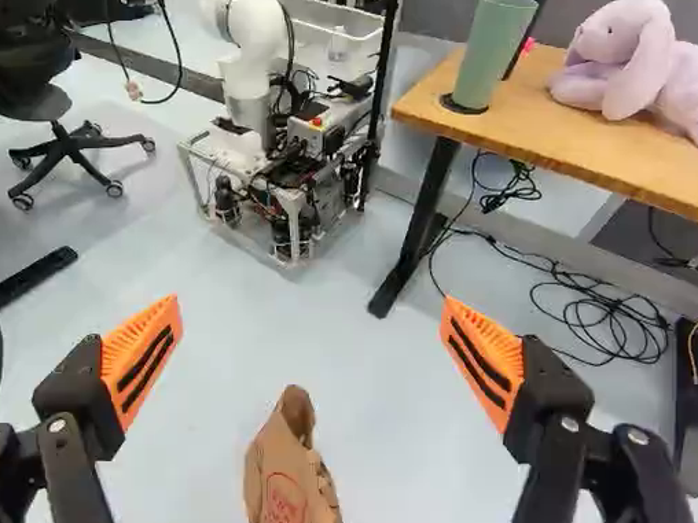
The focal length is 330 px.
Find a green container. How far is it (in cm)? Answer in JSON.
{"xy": [504, 15], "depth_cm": 48.6}
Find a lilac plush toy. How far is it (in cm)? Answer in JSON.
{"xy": [629, 66], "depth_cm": 50.6}
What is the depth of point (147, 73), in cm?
257.7
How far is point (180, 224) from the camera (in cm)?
140.3
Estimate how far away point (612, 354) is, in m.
1.001
